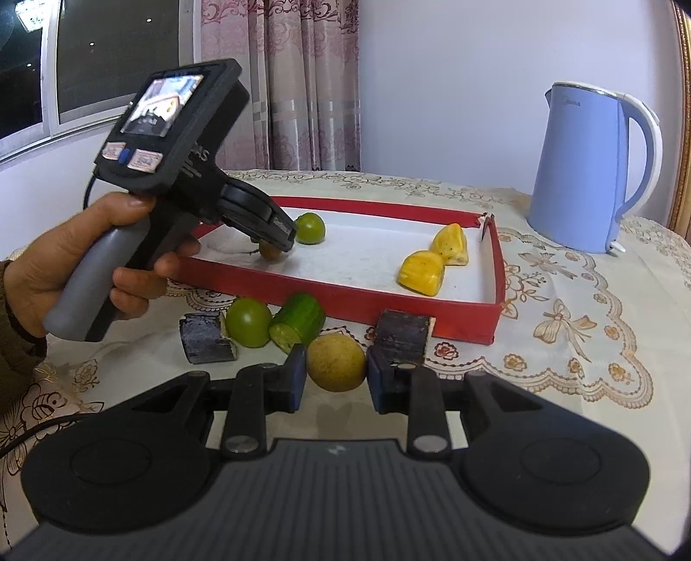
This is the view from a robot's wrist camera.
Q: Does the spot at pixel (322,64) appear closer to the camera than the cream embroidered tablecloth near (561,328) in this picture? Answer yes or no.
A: No
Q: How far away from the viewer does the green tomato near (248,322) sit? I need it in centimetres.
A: Roughly 21.3 centimetres from the viewpoint.
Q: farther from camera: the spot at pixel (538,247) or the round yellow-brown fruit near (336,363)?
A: Looks like the spot at pixel (538,247).
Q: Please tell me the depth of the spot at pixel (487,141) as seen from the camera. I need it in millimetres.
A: Roughly 1022 millimetres.
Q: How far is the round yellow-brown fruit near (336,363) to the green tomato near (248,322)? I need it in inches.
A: Close to 4.1 inches.
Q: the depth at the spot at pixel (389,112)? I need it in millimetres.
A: Estimated at 1232 millimetres.
